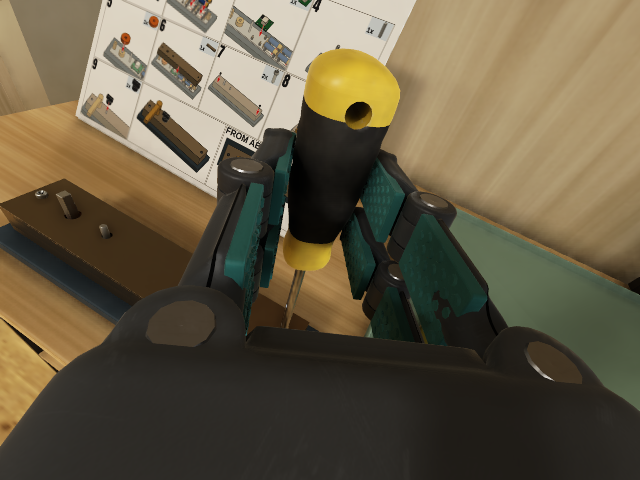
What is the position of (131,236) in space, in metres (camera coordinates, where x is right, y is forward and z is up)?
(-0.177, 0.275, 0.003)

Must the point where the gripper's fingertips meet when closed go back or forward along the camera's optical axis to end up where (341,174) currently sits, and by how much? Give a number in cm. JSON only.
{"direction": "back", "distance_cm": 1.8}

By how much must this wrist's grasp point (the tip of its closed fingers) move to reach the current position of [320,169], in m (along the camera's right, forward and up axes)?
(-0.001, -0.020, 0.012)

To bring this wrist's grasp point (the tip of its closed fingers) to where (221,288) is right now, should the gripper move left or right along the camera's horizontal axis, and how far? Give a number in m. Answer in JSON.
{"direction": "left", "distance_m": 0.018}

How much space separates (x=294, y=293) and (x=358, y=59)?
133 millimetres

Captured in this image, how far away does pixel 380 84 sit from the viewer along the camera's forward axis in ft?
0.30

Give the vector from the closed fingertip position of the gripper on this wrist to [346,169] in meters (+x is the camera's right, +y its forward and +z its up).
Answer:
(0.009, -0.019, 0.013)

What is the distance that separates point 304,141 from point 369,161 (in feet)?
0.08

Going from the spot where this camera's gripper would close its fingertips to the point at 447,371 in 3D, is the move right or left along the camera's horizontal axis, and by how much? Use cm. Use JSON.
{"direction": "right", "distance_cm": 1.7}

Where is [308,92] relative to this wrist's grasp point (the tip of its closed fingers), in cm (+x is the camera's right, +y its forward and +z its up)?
(-0.5, -3.1, 3.5)

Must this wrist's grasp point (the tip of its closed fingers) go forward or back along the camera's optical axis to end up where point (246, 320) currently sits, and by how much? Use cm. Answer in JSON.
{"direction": "back", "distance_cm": 4.6}

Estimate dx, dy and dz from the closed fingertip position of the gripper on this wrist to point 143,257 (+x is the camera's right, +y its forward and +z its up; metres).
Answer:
(-0.159, 0.134, -0.029)

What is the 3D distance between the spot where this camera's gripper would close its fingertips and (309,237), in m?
0.02

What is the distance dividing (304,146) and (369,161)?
0.98 inches

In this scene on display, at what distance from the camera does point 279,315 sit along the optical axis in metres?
0.25

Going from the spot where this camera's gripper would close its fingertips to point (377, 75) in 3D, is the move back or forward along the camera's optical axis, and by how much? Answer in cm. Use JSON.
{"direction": "back", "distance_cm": 3.8}

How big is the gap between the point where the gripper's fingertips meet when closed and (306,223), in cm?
0.9

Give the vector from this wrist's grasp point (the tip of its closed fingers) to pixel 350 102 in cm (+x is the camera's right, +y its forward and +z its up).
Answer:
(0.9, -3.7, 2.9)

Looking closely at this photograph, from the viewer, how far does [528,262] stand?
0.47m

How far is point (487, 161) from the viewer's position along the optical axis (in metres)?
0.51
